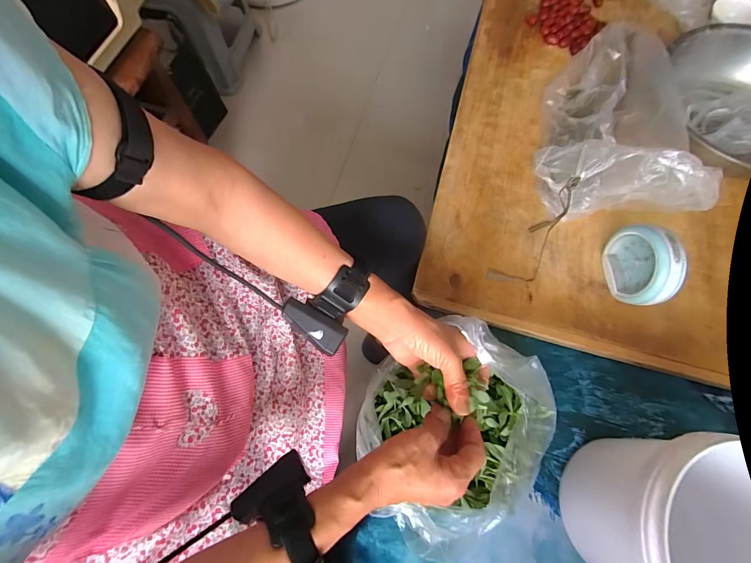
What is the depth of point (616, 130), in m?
0.496
